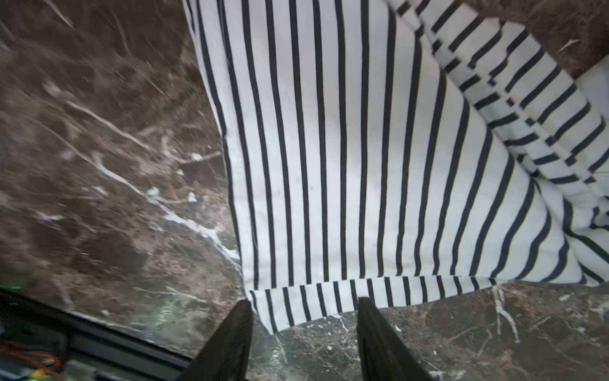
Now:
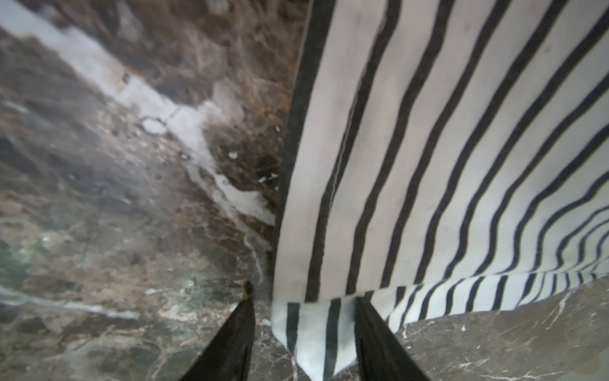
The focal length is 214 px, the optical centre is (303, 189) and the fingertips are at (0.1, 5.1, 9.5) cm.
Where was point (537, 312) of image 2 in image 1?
[476, 320]
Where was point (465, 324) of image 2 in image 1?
[396, 324]
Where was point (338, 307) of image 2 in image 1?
[287, 292]
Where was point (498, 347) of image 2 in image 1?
[464, 357]
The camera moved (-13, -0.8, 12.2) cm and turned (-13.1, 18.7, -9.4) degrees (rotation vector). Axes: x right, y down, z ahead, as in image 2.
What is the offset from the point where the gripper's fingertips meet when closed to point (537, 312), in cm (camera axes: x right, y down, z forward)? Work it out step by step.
In image 1: (476, 320)
Lens distortion: small
Without the rotation = (476, 320) rotated by (13.1, -18.7, 9.4) degrees = (358, 261)
Disparity in x = 358 - 537 = -179 px
Pixels from centre = 358 - 303 = 55 px
Depth = (focal length × move right - pixels from centre × move ahead) / disparity = (214 × (-13) - 55 × 12.2) / (-179) = (-2782 - 671) / (-179) = -3453 / (-179) = 19.3 cm
Right of the camera ≈ 21.2 cm
Down from the camera ≈ 10.5 cm
From the fingertips = (right, down, depth) - fingertips = (21.2, 10.5, 19.3) - (0.1, 5.1, 9.5) = (21.1, 5.4, 9.8) cm
Between the fingers? no
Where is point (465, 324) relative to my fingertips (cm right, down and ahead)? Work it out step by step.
In image 1: (396, 324)
Lens distortion: small
Without the rotation = (396, 324) rotated by (13.1, -18.7, 9.4) degrees = (300, 263)
Disparity in x = 300 - 465 = -165 px
Pixels from centre = 300 - 303 = -3 px
Depth = (focal length × move right - pixels from centre × move ahead) / disparity = (214 × (-13) - (-3) × 12.2) / (-165) = (-2782 - (-36.6)) / (-165) = -2745.4 / (-165) = 16.6 cm
Right of the camera ≈ 12.6 cm
Down from the camera ≈ 9.8 cm
From the fingertips = (right, down, depth) - fingertips = (12.6, 9.8, 16.6) - (0.1, 5.1, 9.5) = (12.5, 4.7, 7.1) cm
Between the fingers? no
